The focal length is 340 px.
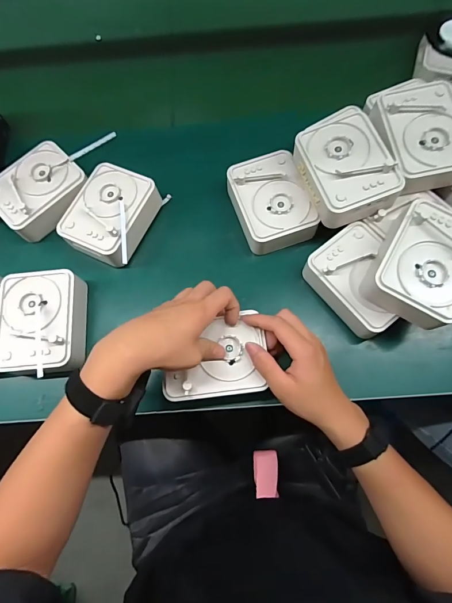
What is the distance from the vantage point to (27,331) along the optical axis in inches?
16.25

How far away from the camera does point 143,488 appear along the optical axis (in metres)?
0.54

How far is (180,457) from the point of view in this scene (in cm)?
57.3

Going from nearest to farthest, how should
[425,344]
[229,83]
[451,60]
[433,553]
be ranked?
[433,553] → [425,344] → [451,60] → [229,83]

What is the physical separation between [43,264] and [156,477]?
1.205 feet

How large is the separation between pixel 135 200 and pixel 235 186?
0.14 meters

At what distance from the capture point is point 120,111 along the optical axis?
2.141 ft

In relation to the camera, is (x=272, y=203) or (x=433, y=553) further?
(x=272, y=203)

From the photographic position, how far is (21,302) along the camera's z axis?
43.3cm

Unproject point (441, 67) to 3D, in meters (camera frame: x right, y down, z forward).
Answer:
(0.347, -0.376, 0.551)

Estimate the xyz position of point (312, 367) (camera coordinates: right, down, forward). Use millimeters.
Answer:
(92, 70, 364)

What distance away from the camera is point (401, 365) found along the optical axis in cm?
43.3

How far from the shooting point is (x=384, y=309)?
0.41 meters

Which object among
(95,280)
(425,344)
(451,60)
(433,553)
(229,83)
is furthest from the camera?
(229,83)

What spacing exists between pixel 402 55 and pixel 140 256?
560mm

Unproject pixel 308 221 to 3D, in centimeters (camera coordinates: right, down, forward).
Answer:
(10.7, -10.4, 44.6)

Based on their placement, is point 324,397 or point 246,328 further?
point 246,328

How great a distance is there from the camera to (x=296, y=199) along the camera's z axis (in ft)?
1.50

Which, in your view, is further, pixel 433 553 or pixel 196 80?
pixel 196 80

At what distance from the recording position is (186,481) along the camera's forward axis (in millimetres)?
546

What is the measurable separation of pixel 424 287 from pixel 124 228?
36.2 cm

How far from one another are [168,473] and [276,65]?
739 millimetres

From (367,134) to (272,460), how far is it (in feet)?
1.50
